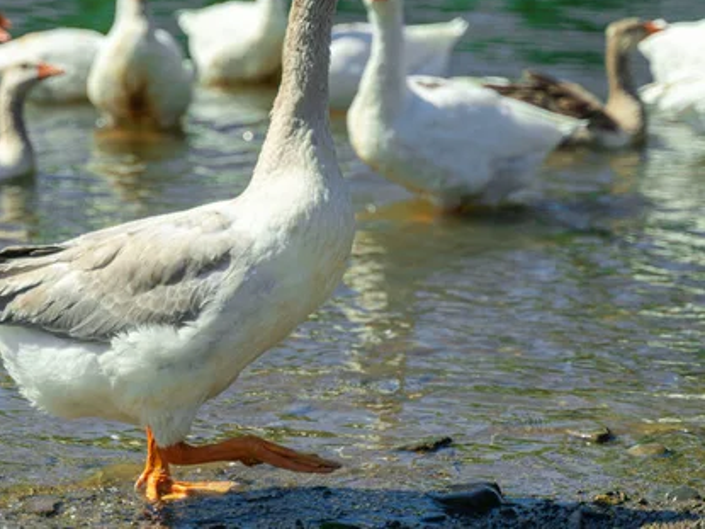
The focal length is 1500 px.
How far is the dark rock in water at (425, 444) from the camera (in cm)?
679.3
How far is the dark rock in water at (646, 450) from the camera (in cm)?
665.6
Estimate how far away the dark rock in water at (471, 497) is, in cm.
598.8
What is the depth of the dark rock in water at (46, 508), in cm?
612.1
